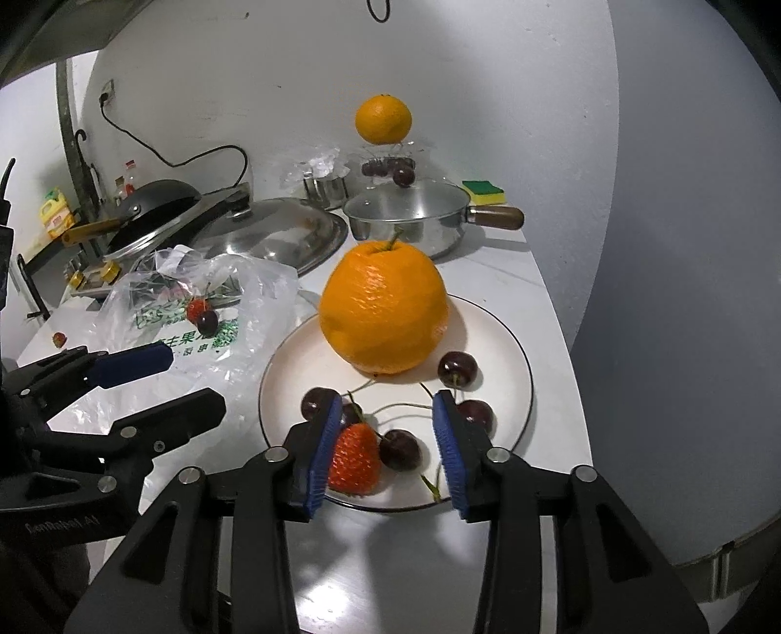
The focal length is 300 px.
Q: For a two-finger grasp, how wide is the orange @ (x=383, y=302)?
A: ~3.3 inches
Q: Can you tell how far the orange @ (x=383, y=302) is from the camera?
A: ~6.9 inches
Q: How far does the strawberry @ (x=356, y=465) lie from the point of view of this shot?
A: ~5.5 inches
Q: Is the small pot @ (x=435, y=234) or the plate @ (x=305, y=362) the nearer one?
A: the plate
